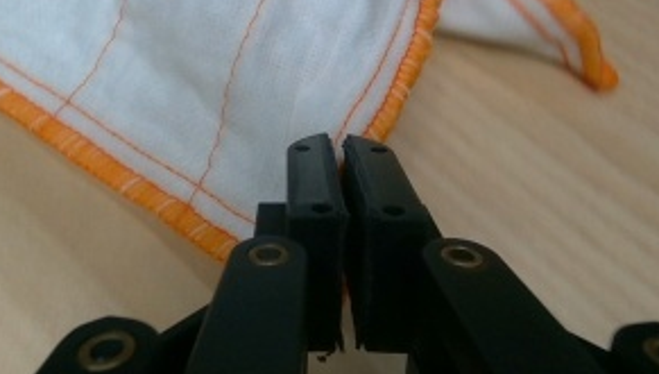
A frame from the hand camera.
How far does the camera sit from point <576, 282>? Measure in mm. Leave out the unit.

137

Along the viewing direction, how far away is point <57, 66>? Measure in mm. Leave out the unit.

122

Which one is closer up, point <14, 1> or point <639, 121>?

point <14, 1>

What's the 3D distance point <614, 12> to point <57, 66>? Measure in mm. Leave out the unit.

187

How far is point <275, 241> from where the picture was taken? Measure in mm. Leave out the unit.

74

